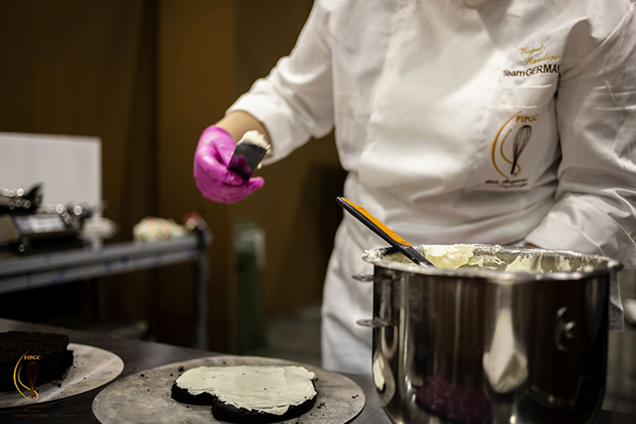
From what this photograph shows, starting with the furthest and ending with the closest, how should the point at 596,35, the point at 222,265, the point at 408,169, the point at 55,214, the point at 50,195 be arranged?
the point at 222,265 → the point at 50,195 → the point at 55,214 → the point at 408,169 → the point at 596,35

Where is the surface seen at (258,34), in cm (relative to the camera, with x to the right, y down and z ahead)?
(-46, -139, 421)

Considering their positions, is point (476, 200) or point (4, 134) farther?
point (4, 134)

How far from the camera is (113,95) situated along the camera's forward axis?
360 centimetres

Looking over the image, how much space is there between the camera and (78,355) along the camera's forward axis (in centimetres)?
91

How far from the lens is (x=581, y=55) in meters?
0.95

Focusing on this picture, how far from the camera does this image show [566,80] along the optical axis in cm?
100

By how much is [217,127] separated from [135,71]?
2.93 metres

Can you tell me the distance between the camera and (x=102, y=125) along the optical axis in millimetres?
3521

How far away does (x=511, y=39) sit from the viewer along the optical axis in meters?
1.03

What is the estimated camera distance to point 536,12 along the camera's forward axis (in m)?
1.00

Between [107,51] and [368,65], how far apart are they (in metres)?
2.88

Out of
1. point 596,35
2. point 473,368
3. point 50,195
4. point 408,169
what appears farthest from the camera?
point 50,195

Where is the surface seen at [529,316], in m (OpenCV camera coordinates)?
(0.19, 0.09, 0.48)

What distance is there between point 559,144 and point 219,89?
119 inches

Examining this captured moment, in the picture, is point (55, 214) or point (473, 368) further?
point (55, 214)

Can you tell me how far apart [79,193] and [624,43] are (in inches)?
110

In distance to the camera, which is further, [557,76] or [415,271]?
[557,76]

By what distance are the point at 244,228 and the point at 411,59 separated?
3.02 meters

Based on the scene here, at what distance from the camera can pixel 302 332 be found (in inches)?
181

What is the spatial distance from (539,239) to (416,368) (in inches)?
22.3

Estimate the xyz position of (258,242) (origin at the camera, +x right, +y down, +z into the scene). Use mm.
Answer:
(-455, 235, 4152)

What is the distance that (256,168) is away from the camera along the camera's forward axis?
40.4 inches
